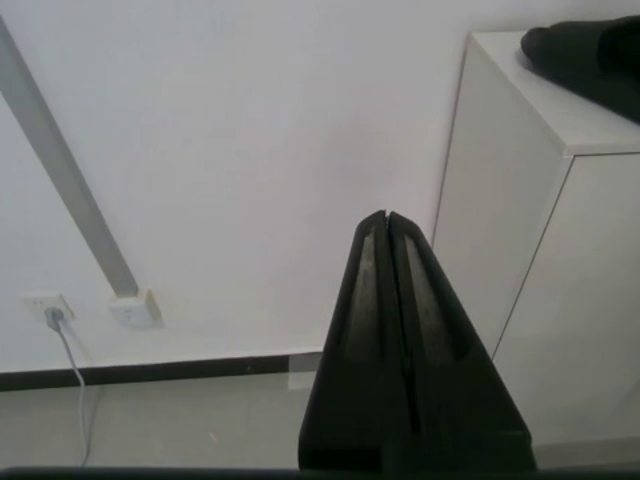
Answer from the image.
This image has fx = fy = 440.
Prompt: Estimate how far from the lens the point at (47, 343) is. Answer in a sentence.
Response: The camera is separated from the point at (47, 343) by 95cm.

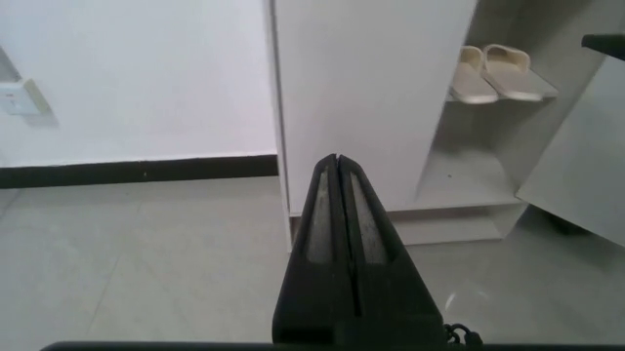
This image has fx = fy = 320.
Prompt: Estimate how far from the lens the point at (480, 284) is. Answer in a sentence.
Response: The camera is separated from the point at (480, 284) by 72cm.

